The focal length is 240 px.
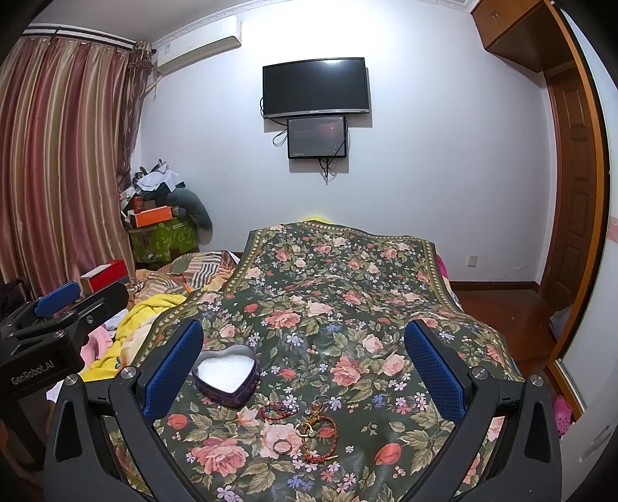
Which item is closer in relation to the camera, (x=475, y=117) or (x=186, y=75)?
(x=475, y=117)

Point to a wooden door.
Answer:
(571, 201)

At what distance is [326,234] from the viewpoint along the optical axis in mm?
986

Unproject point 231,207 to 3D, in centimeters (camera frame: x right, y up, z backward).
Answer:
(-54.9, 37.6, -180.2)

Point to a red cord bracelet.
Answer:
(277, 410)

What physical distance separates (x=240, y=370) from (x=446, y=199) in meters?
1.672

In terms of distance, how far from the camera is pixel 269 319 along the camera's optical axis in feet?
1.388

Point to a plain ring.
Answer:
(282, 446)

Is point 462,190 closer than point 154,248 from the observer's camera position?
Yes

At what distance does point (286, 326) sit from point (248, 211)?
1.508 meters

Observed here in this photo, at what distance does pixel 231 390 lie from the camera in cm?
26.6

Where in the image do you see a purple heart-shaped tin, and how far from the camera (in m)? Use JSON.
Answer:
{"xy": [226, 374], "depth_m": 0.296}

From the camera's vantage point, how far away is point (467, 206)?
1.401 m

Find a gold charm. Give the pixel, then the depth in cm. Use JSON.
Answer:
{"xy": [318, 434], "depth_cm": 22.5}

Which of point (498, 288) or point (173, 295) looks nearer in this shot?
point (173, 295)

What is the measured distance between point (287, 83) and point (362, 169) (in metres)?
0.814

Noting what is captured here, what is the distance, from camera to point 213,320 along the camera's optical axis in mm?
447

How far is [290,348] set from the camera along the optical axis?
0.365 metres

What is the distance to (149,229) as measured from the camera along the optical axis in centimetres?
146.7

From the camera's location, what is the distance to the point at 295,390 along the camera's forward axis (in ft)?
0.972

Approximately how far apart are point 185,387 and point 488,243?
6.602 feet

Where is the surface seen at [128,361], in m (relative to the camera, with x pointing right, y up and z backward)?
(-0.356, -0.219, -0.360)
